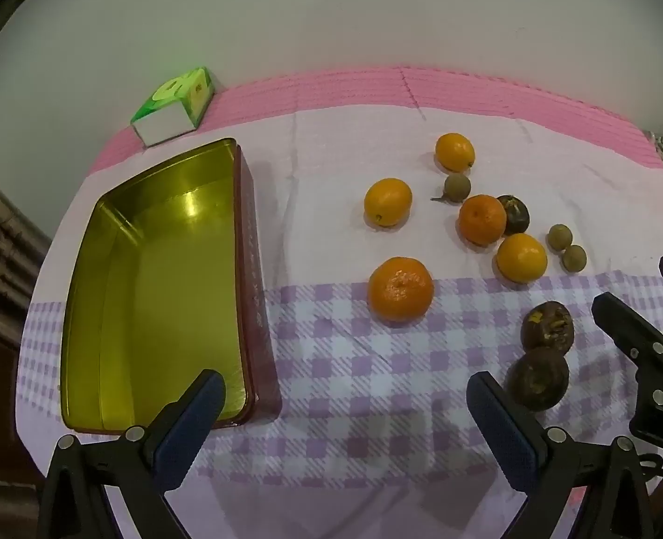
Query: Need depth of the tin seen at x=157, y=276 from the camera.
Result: 22.6 centimetres, roughly.
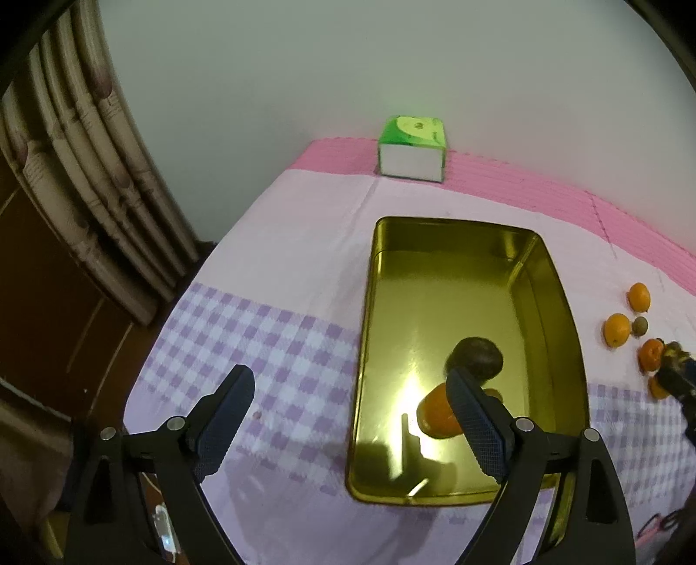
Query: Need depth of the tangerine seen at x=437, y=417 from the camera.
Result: 15.8 centimetres, roughly.
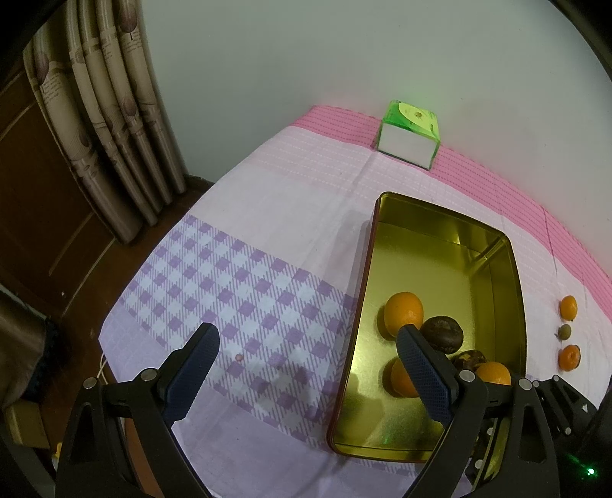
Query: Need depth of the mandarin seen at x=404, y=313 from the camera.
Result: 17.8 centimetres, roughly.
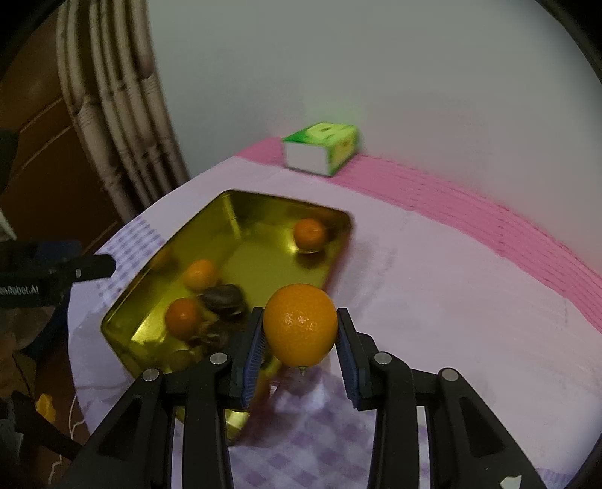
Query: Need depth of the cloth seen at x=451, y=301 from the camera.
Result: 20.1 centimetres, roughly.
